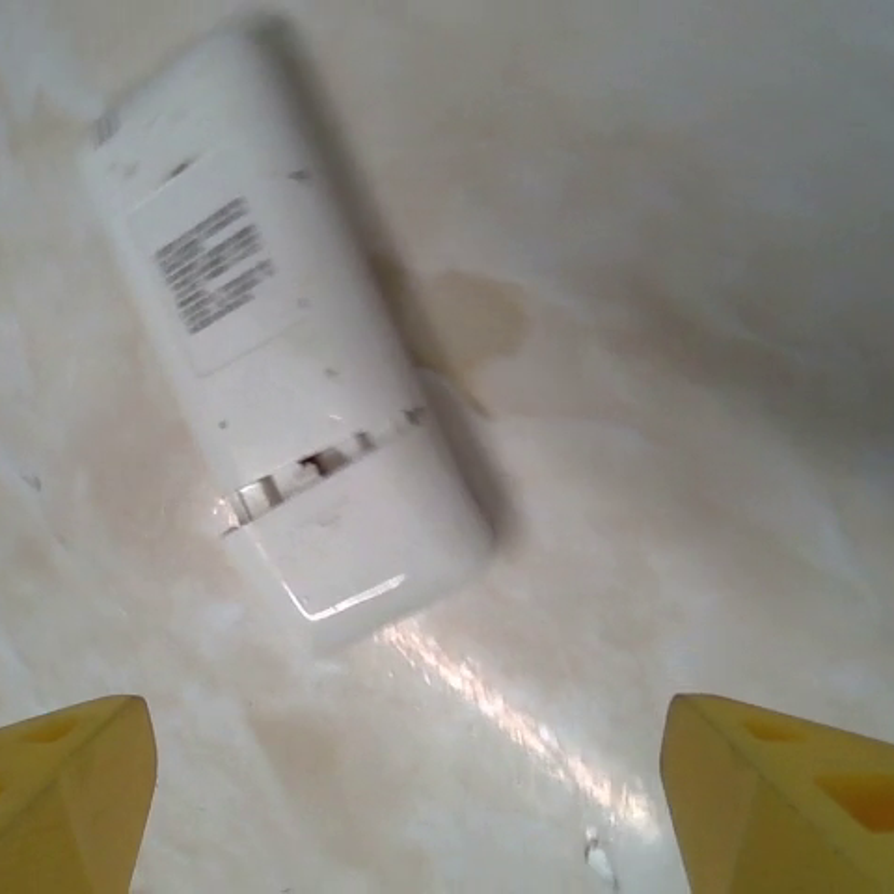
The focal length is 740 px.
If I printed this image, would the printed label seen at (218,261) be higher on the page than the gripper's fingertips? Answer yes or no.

Yes.

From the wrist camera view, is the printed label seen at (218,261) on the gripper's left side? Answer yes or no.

yes

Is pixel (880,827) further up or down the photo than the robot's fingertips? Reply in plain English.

In the photo, pixel (880,827) appears further down.

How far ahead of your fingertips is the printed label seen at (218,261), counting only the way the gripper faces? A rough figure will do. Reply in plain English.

For the fingertips to be even with the printed label seen at (218,261), the arm must advance 4 inches.

